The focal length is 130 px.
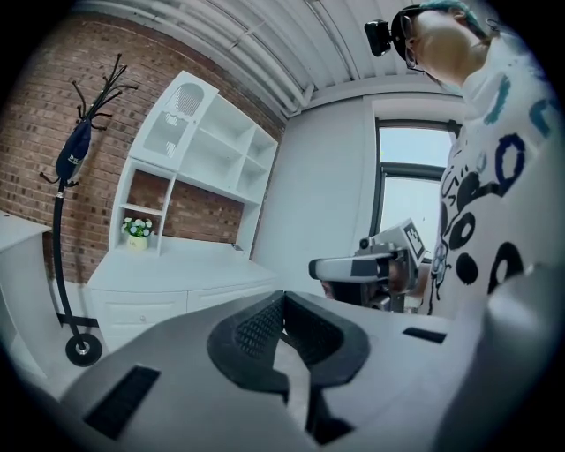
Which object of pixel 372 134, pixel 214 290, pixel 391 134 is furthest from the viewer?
pixel 391 134

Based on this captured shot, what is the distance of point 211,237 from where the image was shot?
1.14 meters

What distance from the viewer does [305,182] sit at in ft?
4.32

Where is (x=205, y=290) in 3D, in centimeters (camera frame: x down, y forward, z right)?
(29.2, 52.2, -35.3)

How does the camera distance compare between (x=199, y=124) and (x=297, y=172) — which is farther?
(x=297, y=172)

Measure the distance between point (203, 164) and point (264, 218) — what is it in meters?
0.88

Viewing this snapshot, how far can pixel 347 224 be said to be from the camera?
100.9 cm

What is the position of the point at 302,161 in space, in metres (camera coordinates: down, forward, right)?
(-0.704, 1.380, 0.210)

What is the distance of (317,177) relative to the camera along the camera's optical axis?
124.0 cm

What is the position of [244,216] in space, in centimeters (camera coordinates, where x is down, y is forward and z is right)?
(-8.9, 126.9, -37.2)

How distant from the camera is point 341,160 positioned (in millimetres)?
1113

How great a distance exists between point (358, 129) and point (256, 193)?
119.0 centimetres

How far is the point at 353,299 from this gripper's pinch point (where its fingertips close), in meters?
0.12

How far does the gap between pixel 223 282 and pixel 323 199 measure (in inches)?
39.99

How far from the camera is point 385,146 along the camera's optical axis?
110.2 centimetres

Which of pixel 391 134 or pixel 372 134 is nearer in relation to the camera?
pixel 372 134

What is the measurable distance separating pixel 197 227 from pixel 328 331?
4.040 ft

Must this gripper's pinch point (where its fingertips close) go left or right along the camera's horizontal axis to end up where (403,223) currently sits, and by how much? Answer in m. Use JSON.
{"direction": "right", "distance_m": 0.178}

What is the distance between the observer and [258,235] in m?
1.60

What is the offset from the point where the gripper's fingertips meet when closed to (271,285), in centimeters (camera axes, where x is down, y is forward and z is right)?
(37.2, 78.9, -9.2)

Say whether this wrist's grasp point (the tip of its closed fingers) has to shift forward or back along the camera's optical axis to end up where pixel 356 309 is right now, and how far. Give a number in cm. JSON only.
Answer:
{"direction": "back", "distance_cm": 4.3}

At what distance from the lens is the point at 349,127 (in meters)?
1.10

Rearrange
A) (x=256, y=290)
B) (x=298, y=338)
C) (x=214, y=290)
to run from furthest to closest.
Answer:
(x=256, y=290) > (x=214, y=290) > (x=298, y=338)

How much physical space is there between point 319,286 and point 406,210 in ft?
3.42

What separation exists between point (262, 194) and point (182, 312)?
1011mm

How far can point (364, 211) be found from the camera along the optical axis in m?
0.93

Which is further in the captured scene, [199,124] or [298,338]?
[199,124]
